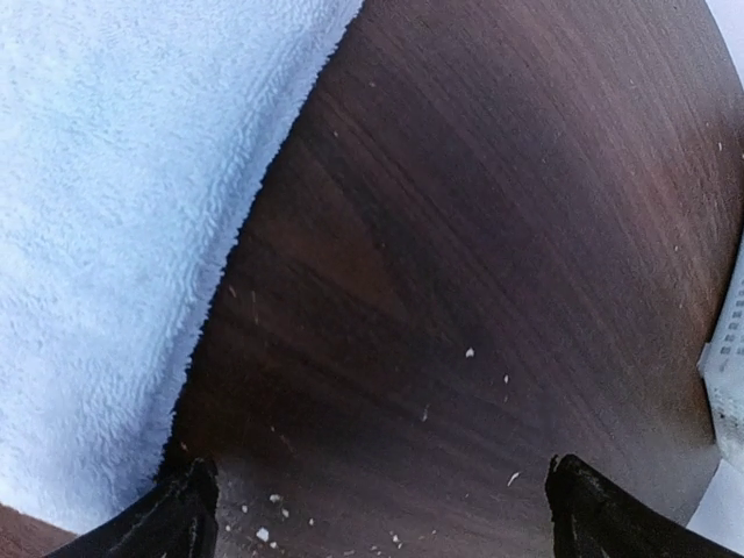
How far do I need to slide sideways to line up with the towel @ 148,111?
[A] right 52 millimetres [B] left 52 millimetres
B

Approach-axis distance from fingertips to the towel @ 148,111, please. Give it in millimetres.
17 millimetres

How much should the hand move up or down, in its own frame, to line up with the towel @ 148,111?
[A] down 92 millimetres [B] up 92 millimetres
B

